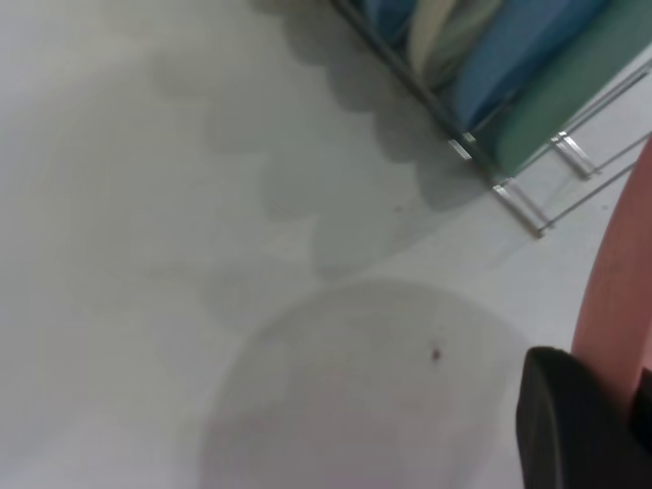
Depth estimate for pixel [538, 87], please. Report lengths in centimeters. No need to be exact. ~31 cm
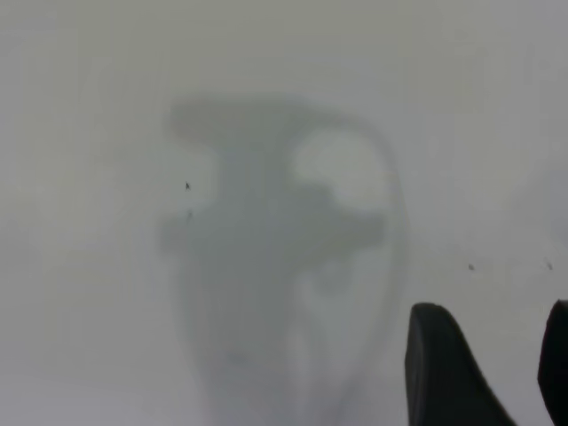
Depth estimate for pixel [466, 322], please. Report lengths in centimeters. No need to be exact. ~41 cm
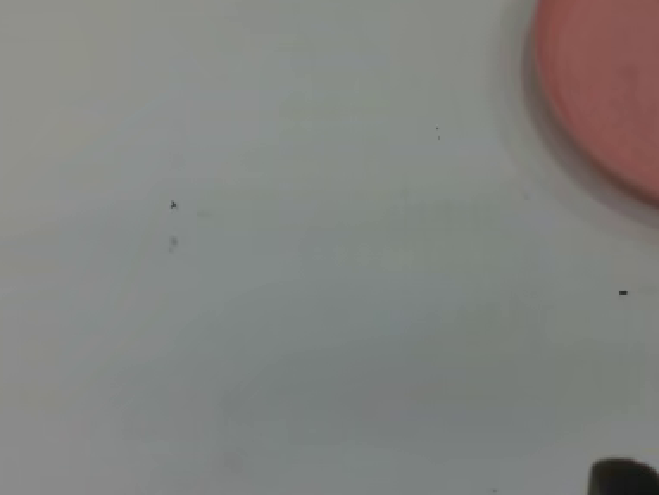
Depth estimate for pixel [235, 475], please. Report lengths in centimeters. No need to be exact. ~44 cm
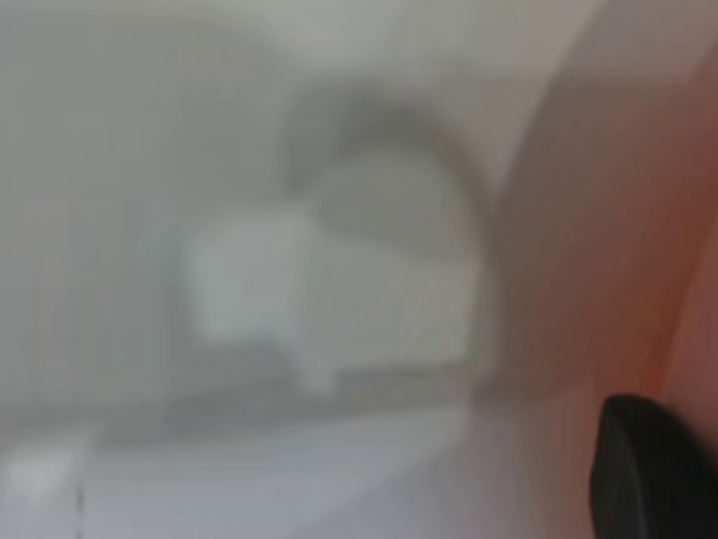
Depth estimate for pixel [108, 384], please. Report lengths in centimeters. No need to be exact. ~11 cm
